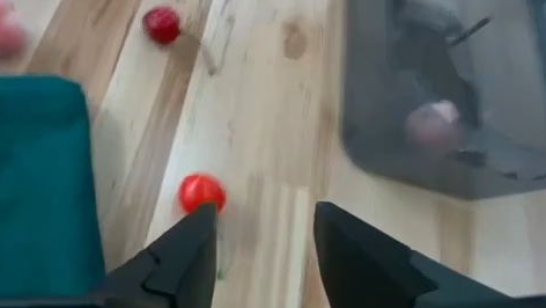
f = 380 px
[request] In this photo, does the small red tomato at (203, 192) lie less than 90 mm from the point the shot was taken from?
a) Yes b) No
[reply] b)
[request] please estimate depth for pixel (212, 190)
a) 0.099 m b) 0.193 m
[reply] b)
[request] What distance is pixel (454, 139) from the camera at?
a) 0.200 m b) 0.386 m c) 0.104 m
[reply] a)
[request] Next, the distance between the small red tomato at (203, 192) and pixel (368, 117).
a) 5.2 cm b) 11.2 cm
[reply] b)
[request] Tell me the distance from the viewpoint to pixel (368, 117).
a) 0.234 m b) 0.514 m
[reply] a)
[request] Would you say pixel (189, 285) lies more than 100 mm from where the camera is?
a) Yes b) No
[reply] b)
